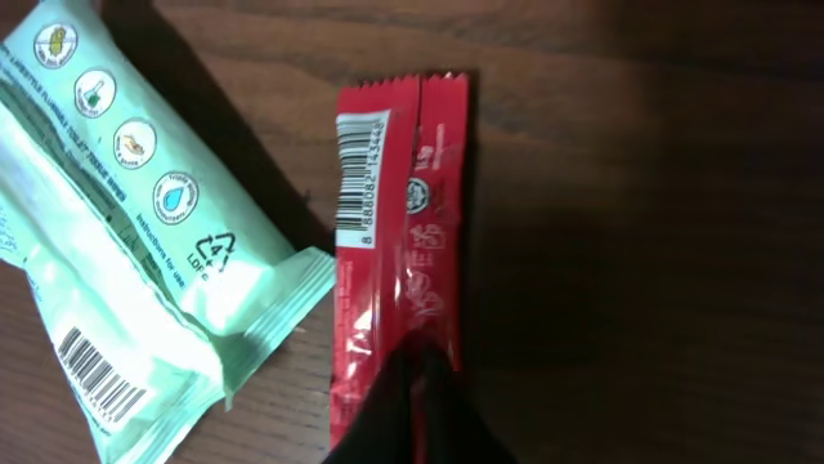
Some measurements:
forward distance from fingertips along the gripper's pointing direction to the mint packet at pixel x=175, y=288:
1.1cm
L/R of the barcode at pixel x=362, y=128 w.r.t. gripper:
left
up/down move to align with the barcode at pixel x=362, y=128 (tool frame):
5.2cm up
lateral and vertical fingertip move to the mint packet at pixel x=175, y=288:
5.5cm left, 1.8cm up
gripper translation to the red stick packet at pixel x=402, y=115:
0.1cm left, 5.5cm up, 2.7cm forward
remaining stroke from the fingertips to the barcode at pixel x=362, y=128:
2.8cm
